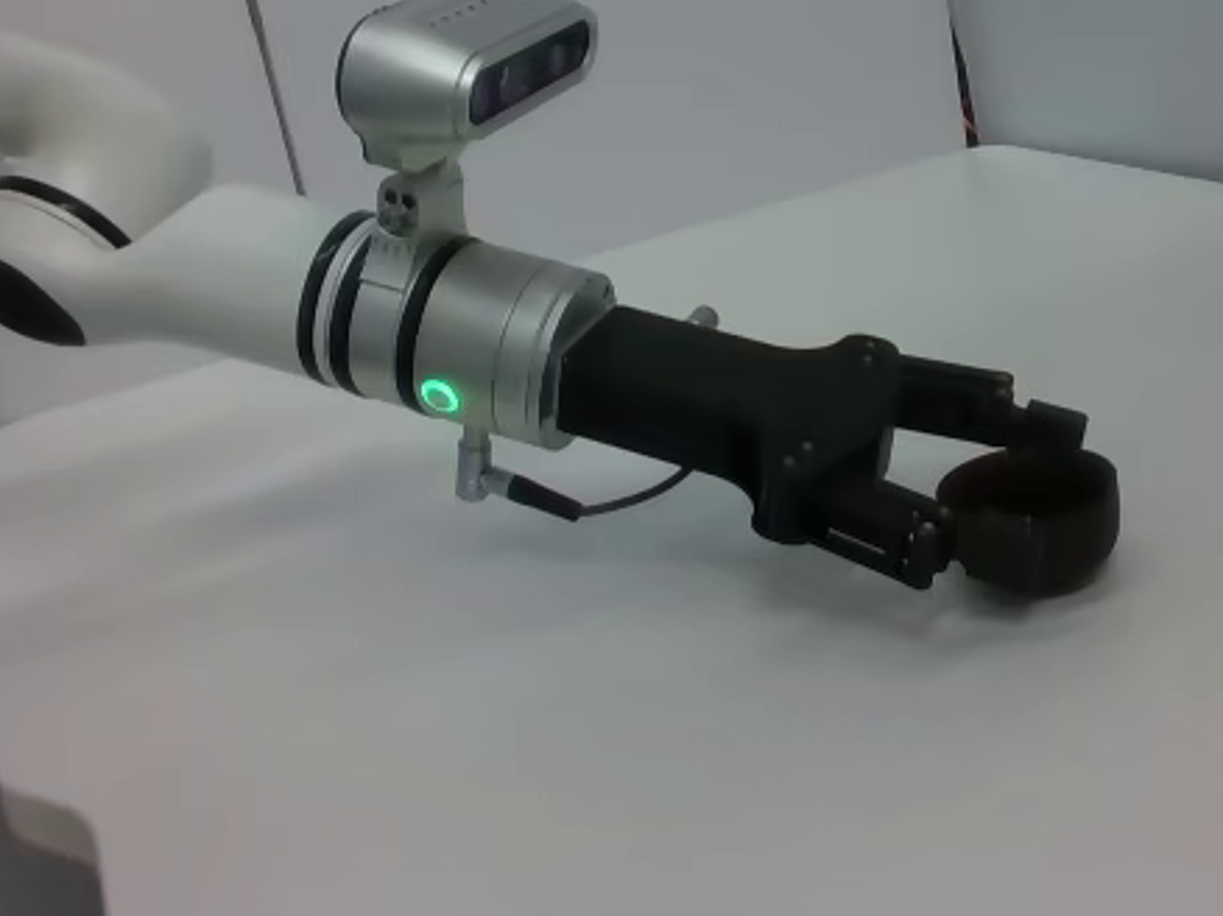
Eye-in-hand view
Question: What does the teacup measure across?
[a] 31 mm
[b] 46 mm
Answer: [b]

Question: So how far away from us is the teacup in this picture?
[a] 689 mm
[b] 471 mm
Answer: [b]

